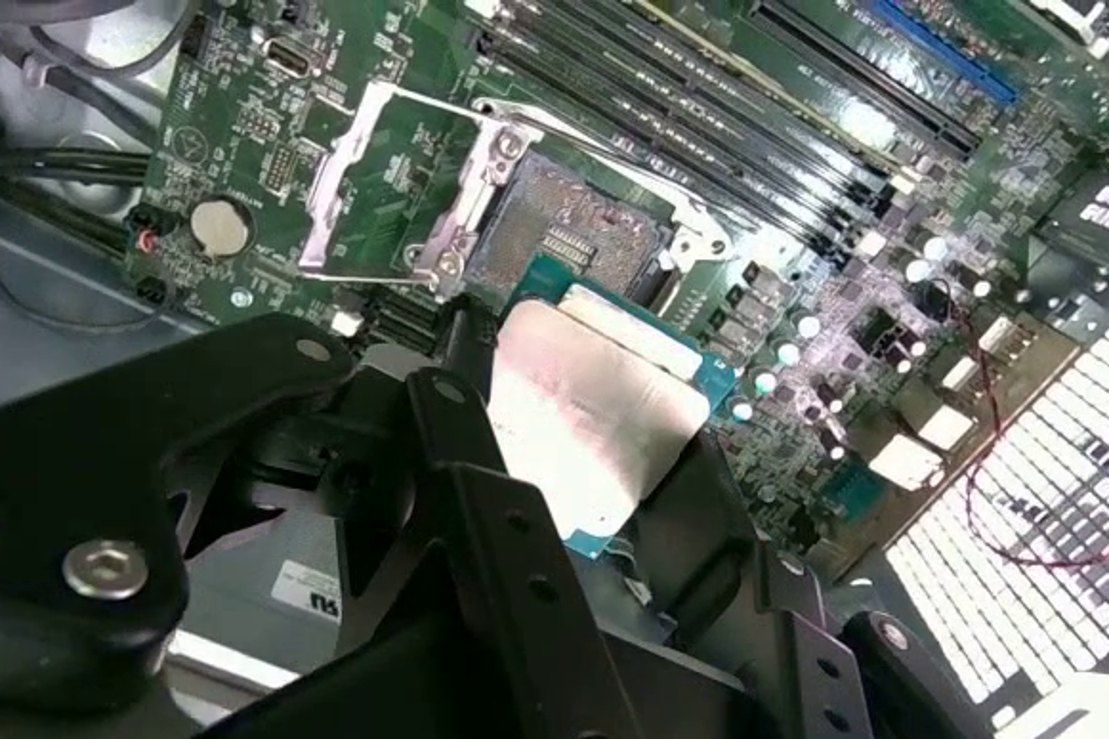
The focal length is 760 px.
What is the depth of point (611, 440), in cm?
15.1
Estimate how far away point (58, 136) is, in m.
0.275
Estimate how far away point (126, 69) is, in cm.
25.9
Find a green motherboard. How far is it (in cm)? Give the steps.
Pixel: (808, 182)
Edges: (132, 275), (1024, 275)
Apparent size = 1024 - 132 = 892 px
True size ≈ 33.1 cm
Distance from the camera = focal length * true size / apparent size = 760 * 33.1 / 892 = 28.2 cm
